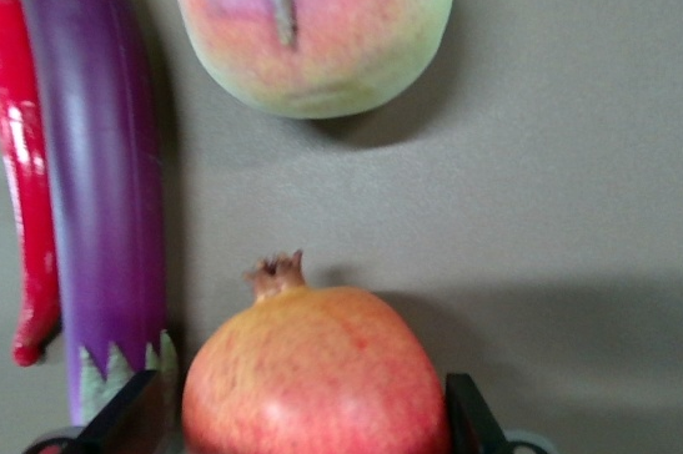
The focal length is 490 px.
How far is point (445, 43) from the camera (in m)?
0.18
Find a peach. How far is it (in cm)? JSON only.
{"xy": [316, 8], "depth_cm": 12.2}
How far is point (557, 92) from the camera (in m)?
0.17
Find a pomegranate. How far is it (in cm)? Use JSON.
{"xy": [314, 405], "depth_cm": 11.8}
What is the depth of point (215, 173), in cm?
20.2
